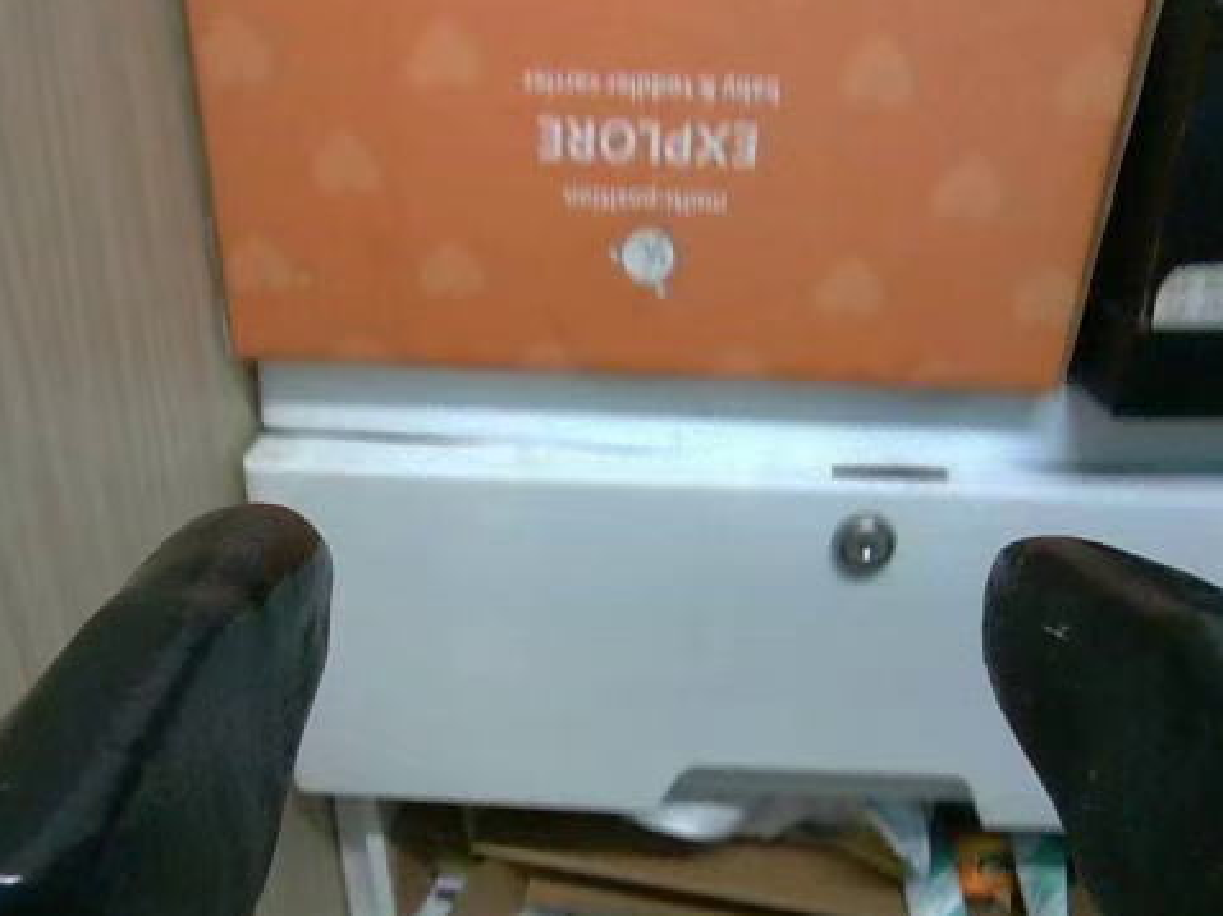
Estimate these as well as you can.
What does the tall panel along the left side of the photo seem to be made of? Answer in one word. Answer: Wood
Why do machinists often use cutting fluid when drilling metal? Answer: It cools and lubricates the drill bit so it cuts better and lasts longer.
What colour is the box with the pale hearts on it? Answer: Orange
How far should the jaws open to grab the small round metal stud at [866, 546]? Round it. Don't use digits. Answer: two centimetres
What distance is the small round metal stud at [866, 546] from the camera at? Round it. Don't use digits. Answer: thirty-five centimetres
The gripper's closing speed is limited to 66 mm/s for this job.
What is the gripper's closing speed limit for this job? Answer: 66 mm/s
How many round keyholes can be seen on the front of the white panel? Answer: There is one round keyhole.
